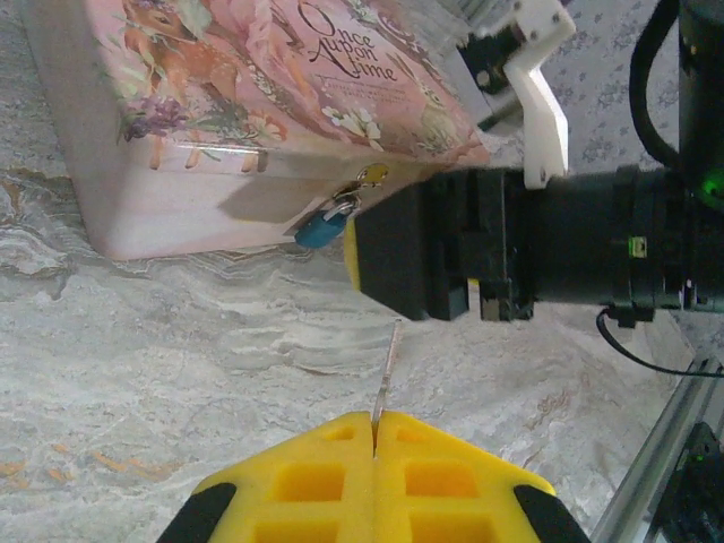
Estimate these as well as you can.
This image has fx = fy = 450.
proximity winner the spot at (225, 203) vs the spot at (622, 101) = the spot at (225, 203)
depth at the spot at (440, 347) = 316 millimeters
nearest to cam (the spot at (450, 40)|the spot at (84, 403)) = the spot at (84, 403)
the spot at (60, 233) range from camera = 203 millimeters
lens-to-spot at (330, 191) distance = 237 millimeters
